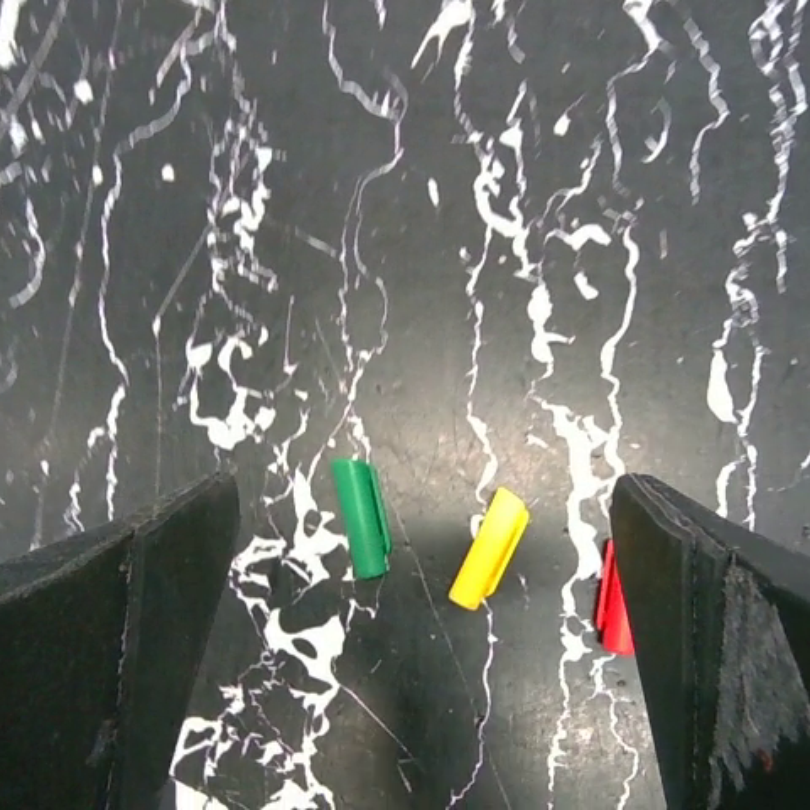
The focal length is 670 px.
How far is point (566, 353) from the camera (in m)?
0.249
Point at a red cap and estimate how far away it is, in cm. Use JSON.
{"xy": [611, 620], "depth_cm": 22.7}
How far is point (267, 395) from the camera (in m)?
0.241
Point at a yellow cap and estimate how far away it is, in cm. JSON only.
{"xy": [490, 552], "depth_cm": 22.6}
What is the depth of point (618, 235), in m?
0.258
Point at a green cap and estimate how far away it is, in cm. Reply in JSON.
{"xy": [355, 476], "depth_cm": 22.8}
